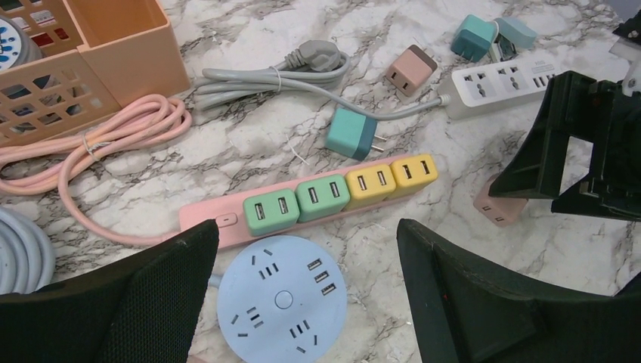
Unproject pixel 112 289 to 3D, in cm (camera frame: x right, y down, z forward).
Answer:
(-4.8, 2.3, 7.3)

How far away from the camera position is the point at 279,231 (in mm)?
285

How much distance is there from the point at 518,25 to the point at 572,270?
29.8cm

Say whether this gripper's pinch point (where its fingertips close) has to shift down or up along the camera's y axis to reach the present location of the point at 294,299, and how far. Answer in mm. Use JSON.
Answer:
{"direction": "down", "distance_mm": 76}

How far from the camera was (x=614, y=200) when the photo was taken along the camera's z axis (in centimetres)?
24.8

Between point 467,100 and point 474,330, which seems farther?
point 467,100

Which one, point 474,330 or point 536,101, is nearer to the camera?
point 474,330

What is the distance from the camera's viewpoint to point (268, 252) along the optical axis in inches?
11.01

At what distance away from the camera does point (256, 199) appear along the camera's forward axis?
245mm

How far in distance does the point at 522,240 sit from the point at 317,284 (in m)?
0.243

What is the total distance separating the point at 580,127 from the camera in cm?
26.1

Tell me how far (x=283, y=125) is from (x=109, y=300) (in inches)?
11.47

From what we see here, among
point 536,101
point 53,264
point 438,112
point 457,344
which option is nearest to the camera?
point 457,344

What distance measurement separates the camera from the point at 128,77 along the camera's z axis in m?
0.283

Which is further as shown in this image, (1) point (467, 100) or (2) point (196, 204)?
(1) point (467, 100)

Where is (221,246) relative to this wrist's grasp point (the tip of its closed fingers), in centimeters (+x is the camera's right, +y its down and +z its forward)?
(-7.8, 3.2, 12.5)

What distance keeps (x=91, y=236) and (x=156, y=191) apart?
0.209 ft

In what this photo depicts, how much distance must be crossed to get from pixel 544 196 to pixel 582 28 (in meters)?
0.393

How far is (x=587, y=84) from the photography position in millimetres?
262

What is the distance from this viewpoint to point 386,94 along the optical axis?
0.384m

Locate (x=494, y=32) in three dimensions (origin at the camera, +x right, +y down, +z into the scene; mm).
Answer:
(218, -195, 414)

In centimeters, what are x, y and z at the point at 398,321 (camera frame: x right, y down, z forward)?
(7.2, 13.0, 31.2)

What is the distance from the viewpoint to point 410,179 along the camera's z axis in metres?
0.276

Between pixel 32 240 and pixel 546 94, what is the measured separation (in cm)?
42.6

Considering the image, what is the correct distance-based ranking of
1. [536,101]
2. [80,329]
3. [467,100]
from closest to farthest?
1. [80,329]
2. [467,100]
3. [536,101]

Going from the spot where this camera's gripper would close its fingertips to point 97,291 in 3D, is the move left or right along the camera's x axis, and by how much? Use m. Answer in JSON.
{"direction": "left", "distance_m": 0.041}

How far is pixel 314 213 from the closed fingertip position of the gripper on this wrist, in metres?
0.109
